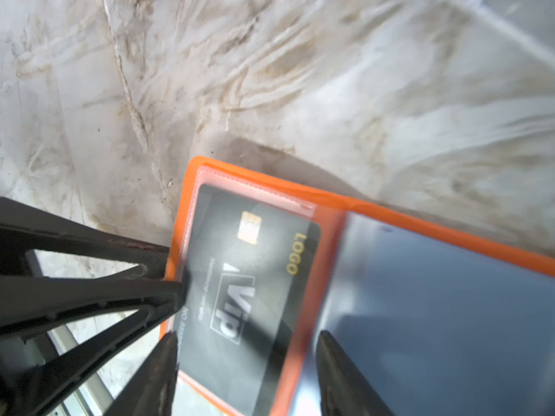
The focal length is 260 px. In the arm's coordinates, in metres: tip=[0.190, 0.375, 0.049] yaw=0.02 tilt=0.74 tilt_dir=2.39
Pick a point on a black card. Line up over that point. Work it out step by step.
Black card: at (243, 289)
Spot straight below the gripper: (261, 332)
Gap right in the image ≈ -0.008 m
Gap up in the image ≈ 0.015 m
Image right, in the arm's axes = (cos(yaw), sin(yaw)) = (cos(0.02), sin(0.02)) = (1.000, 0.020)
Image up, in the arm's axes = (-sin(yaw), cos(yaw)) = (-0.020, 1.000)
Move = gap right × image right + gap up × image up = -0.008 × (1.000, 0.020) + 0.015 × (-0.020, 1.000) = (-0.008, 0.015) m
Target = tip + move = (0.190, 0.375) + (-0.008, 0.015) = (0.182, 0.390) m
Length of the move = √((-0.008)² + 0.015²) = 0.017 m
Lined up before moving (within 0.02 m)? 0.017 < 0.02, so yes
